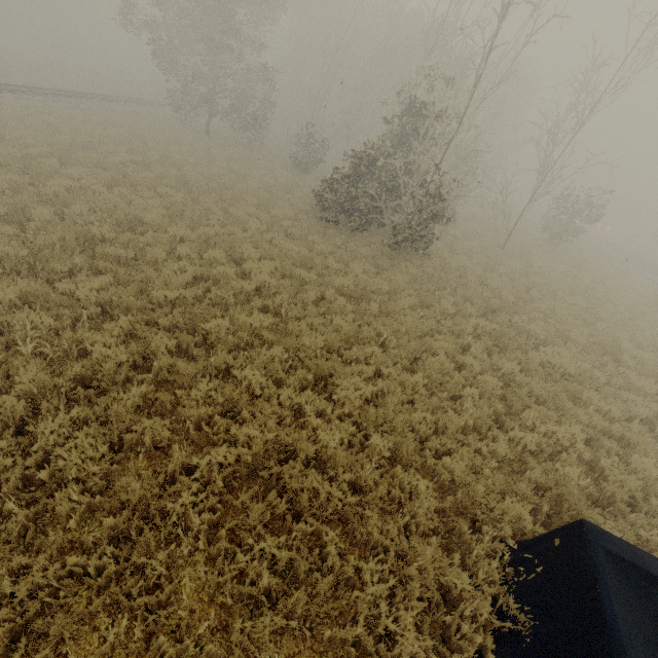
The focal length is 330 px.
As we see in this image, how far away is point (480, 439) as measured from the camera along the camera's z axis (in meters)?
6.87

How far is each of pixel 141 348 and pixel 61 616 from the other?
156 inches

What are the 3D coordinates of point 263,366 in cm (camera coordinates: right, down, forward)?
(-125, 72, 632)

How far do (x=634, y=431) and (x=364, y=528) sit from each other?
7.79 metres

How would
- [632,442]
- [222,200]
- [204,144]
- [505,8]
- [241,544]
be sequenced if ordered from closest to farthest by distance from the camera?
1. [241,544]
2. [632,442]
3. [505,8]
4. [222,200]
5. [204,144]

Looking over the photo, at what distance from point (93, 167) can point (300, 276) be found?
1107 cm

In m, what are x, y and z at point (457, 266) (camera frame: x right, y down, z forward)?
(6.03, -2.93, 15.51)

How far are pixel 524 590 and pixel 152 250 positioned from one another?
10.2 meters

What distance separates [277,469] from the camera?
4.59m

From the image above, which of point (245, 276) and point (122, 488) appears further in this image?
point (245, 276)

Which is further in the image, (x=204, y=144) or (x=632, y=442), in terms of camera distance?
(x=204, y=144)

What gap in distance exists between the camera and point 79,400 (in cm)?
523

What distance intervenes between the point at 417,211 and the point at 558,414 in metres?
8.63

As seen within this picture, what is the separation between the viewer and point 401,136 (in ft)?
49.2

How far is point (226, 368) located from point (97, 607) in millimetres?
3921

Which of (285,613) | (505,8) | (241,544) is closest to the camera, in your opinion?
(285,613)

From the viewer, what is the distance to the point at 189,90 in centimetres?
2381

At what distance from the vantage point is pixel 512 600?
401 centimetres

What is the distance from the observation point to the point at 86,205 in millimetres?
10578

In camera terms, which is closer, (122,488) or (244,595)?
(244,595)

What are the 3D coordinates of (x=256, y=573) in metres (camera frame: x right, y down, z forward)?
(-0.84, 2.82, 3.79)

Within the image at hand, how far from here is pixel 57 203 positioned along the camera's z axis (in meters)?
10.4
